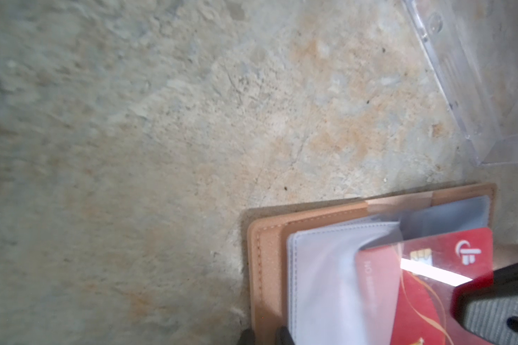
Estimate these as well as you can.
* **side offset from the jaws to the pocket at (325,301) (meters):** right 0.029
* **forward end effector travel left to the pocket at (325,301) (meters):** 0.016
